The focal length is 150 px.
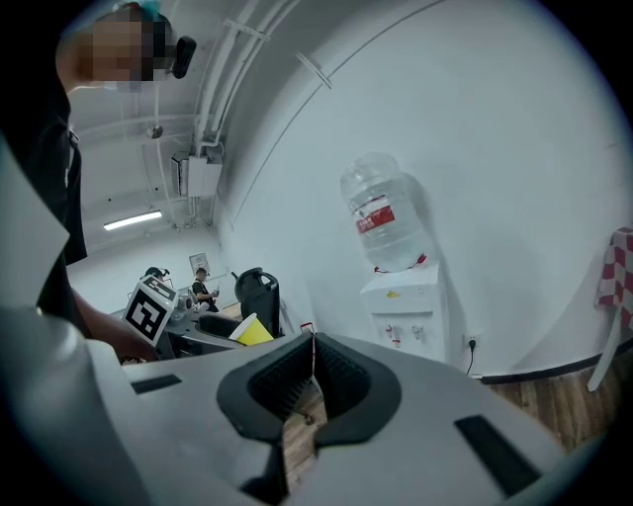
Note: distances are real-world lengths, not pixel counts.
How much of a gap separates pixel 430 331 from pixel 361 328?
602mm

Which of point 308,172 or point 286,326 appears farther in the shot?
point 286,326

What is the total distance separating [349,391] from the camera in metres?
0.065

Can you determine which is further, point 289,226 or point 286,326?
point 286,326

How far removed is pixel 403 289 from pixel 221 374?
509 mm

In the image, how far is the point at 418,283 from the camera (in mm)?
407

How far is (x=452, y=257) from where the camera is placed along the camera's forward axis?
0.506m

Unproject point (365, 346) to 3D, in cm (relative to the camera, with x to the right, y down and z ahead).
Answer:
(2.9, 5.5, 8.0)

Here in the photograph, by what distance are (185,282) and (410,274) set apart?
4171 millimetres

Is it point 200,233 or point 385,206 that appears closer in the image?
point 385,206

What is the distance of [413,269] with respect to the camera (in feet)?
1.609

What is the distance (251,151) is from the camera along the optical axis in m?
1.395

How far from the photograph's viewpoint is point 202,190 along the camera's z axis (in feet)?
6.275

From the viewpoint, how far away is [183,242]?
291.9 cm

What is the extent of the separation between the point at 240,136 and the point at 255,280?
6.328ft

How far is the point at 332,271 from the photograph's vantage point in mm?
1005

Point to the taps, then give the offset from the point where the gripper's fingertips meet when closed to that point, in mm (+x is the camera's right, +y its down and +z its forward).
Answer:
(415, 332), offset (357, 223, 335)

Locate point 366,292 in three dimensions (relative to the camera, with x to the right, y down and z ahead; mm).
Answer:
(186, 140, 544)

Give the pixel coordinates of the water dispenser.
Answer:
[406, 306]
